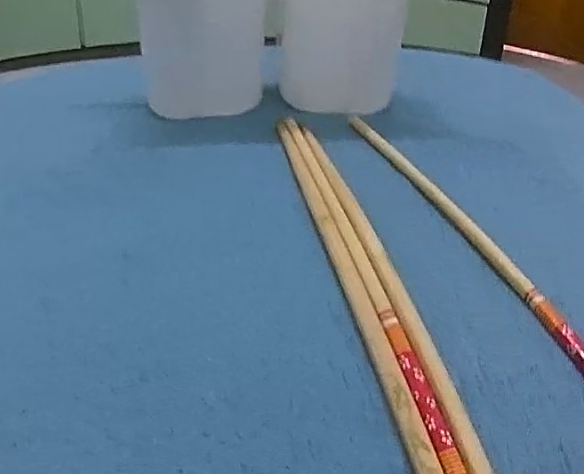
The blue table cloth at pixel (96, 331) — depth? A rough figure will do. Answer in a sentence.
The camera is 0.17 metres from the blue table cloth at pixel (96, 331).

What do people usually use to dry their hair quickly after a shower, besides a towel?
A hair dryer

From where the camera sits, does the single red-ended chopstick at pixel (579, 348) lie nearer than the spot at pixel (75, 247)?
yes

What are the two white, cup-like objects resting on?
They are resting on the blue surface.

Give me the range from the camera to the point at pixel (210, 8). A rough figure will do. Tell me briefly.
Its depth is about 0.26 metres.

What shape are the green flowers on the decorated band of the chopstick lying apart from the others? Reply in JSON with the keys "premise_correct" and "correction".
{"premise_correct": false, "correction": "The decorated band is red and orange with pale markings, not green flowers."}

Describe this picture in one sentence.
Wooden chopsticks, some with patterned ends, lie on a blue surface in front of two white containers.

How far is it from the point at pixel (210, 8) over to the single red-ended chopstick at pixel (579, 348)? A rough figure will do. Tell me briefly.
Roughly 0.22 metres.

